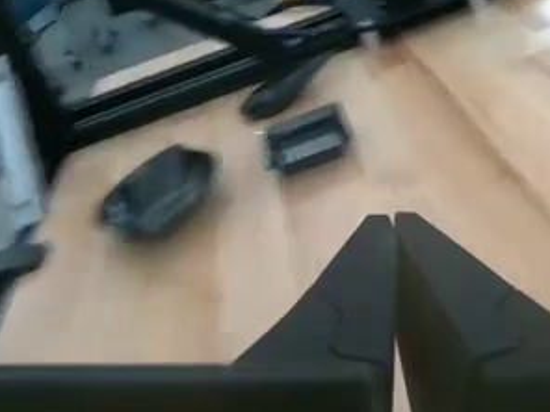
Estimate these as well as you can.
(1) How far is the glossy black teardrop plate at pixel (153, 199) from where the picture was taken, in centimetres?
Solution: 41 centimetres
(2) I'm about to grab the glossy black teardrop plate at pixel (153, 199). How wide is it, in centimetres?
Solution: 8 centimetres
